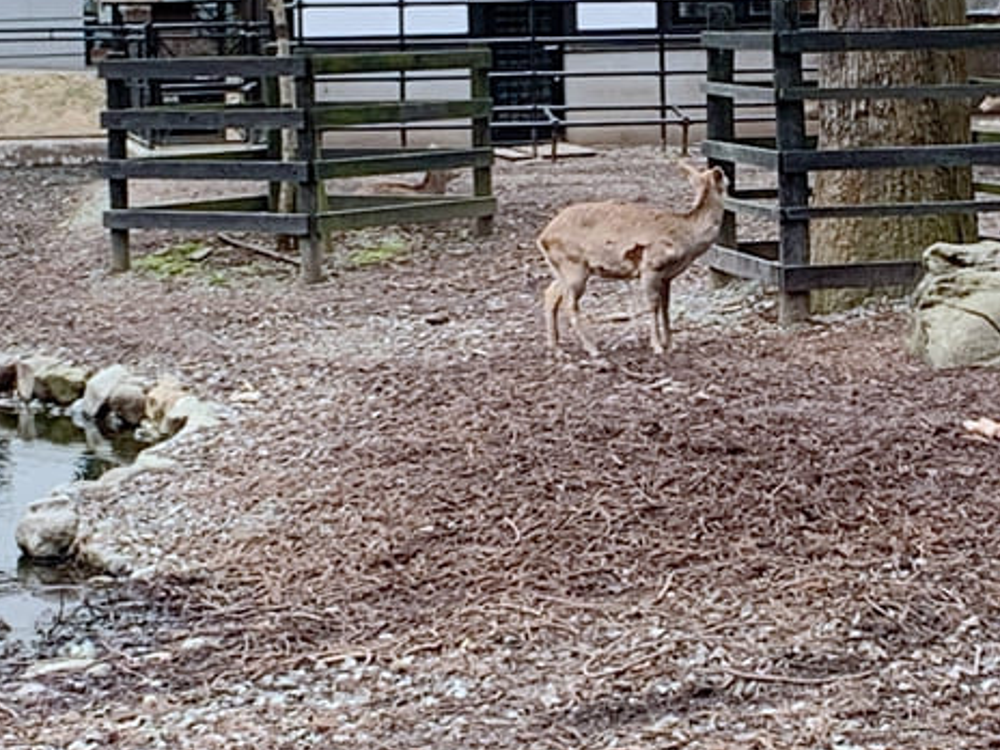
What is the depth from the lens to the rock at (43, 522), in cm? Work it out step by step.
Edge pixels: (56, 489), (56, 564)
True size across the view ≈ 28.7 cm
Size in the image = 564 - 489 = 75 px
Focal length ≈ 2230 px
Distance = focal length × true size / size in the image = 2230 × 28.7 / 75 = 853.3 cm
